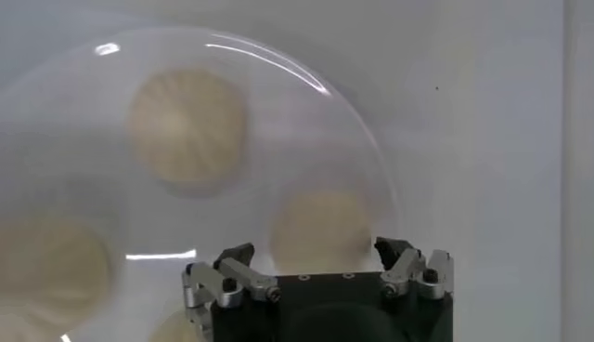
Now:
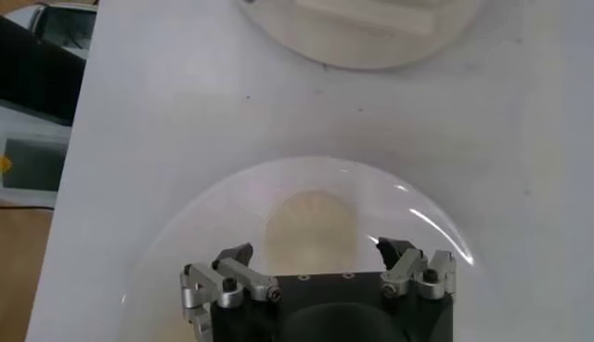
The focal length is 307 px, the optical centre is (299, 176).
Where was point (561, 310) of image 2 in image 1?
[469, 205]
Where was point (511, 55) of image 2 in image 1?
out of view
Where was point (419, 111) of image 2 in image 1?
out of view
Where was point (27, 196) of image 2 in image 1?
out of view
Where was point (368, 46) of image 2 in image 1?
out of view
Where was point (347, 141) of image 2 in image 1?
[248, 18]
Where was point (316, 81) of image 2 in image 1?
out of view
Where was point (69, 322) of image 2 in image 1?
out of view
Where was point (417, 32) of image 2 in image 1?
out of view
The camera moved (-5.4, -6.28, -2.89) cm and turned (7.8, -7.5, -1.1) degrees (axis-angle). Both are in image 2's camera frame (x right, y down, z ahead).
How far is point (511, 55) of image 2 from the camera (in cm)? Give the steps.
Same point in image 1: out of view, so can't triangulate
Depth by eye ≈ 35.1 cm
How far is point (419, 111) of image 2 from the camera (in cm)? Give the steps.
Same point in image 1: out of view, so can't triangulate
Depth by eye ≈ 32.4 cm
